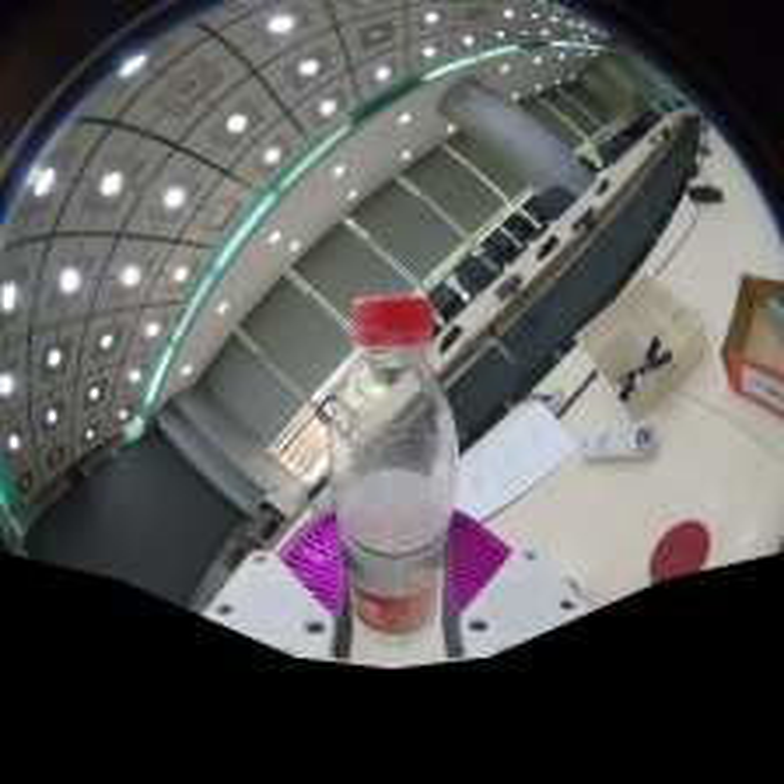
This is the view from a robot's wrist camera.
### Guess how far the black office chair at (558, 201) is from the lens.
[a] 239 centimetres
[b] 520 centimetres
a

